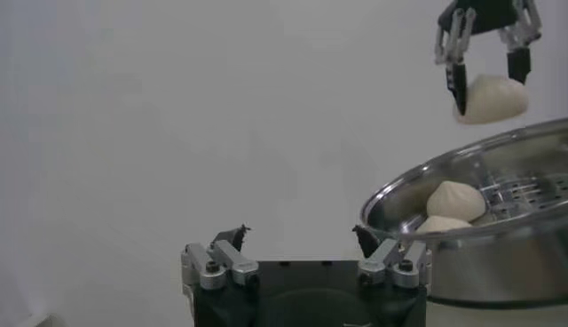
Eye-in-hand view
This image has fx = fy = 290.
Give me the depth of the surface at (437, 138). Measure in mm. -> I'd say 616 mm.
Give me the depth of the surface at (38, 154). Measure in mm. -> I'd say 580 mm.
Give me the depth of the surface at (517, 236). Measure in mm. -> I'd say 222 mm.
